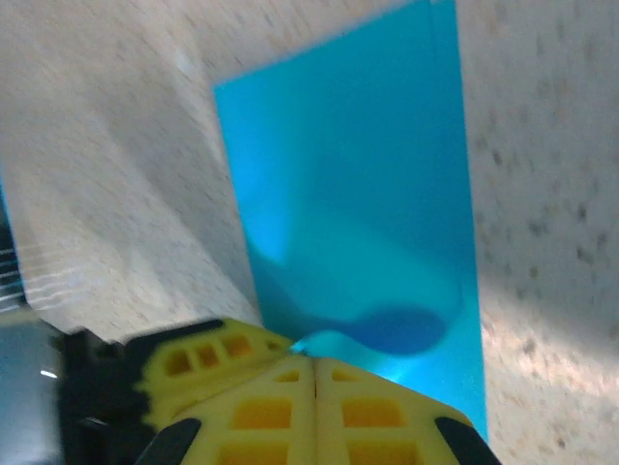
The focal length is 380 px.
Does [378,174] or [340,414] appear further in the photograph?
[378,174]

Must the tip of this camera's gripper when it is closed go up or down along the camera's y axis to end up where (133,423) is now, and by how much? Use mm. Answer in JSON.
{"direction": "down", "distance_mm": 28}

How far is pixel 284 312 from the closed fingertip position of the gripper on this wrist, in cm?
8.0

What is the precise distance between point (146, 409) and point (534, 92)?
5.85 inches

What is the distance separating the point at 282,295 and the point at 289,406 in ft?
0.327

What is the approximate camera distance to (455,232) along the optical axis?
4.42 inches

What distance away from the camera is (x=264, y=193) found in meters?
0.164

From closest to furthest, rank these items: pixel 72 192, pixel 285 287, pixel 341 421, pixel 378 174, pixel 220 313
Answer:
pixel 341 421 → pixel 378 174 → pixel 285 287 → pixel 220 313 → pixel 72 192

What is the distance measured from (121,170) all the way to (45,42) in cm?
14.1

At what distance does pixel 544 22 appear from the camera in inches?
3.46

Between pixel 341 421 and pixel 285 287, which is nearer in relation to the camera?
pixel 341 421

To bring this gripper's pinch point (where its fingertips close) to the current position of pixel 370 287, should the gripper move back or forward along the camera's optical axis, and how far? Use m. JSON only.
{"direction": "forward", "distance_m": 0.044}

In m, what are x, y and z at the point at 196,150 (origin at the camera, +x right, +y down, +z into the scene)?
(-0.057, -0.043, 0.190)

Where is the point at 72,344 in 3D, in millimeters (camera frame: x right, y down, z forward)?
(-102, 46, 159)

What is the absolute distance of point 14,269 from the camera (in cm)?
58.5

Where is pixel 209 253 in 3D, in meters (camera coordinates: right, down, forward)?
(-0.054, 0.009, 0.202)

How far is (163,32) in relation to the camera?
188mm

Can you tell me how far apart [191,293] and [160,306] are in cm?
4.8

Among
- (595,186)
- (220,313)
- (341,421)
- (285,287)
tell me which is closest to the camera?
(341,421)

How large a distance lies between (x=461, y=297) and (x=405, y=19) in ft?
0.274

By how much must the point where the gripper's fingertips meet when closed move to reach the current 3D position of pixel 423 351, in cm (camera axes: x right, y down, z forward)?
(3.6, 0.4, 3.4)

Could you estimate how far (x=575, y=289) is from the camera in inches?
3.74

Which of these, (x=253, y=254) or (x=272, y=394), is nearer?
(x=272, y=394)

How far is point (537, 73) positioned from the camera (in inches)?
3.58

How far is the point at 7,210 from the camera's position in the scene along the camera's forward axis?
51.6 centimetres

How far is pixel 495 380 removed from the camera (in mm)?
113

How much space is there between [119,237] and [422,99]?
0.244 meters
